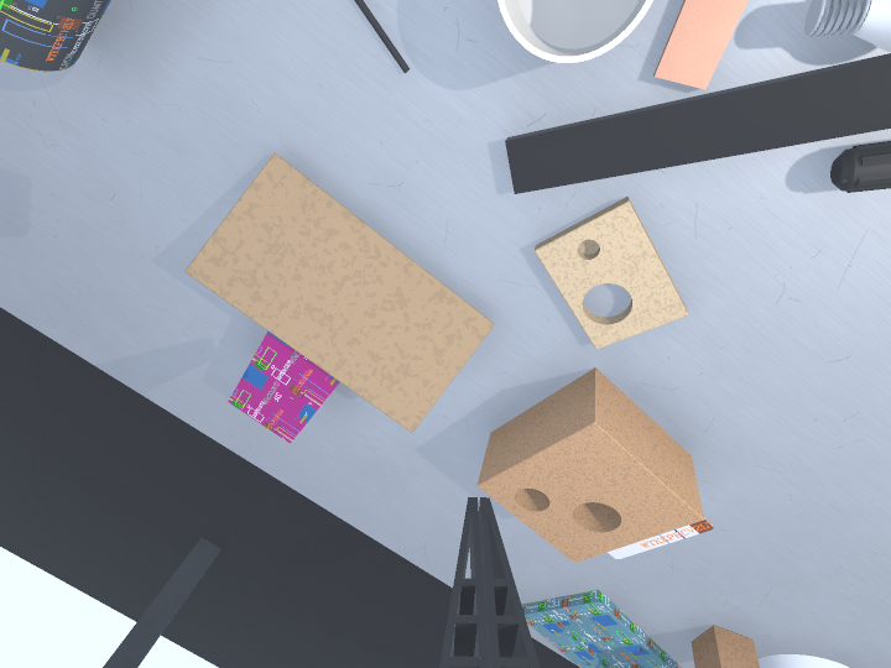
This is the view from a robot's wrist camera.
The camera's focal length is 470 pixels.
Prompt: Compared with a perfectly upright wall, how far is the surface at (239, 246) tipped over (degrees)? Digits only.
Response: 54

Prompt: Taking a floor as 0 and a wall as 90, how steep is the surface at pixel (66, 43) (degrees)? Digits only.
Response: 87

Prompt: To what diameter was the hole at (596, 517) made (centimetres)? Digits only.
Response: 3

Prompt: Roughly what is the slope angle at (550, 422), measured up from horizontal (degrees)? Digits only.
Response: 90

